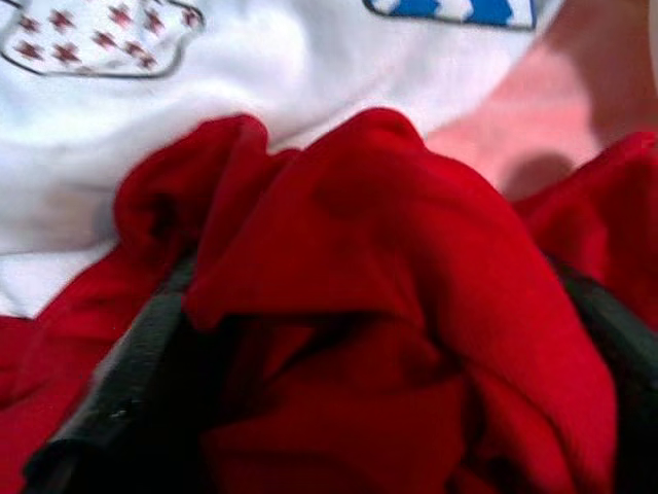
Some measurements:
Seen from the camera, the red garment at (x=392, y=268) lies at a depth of 0.06 metres.
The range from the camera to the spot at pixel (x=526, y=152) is 0.11 metres.
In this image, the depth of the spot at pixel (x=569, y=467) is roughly 0.05 metres.
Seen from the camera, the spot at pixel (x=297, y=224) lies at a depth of 0.06 metres.
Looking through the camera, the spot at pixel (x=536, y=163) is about 0.11 metres away.
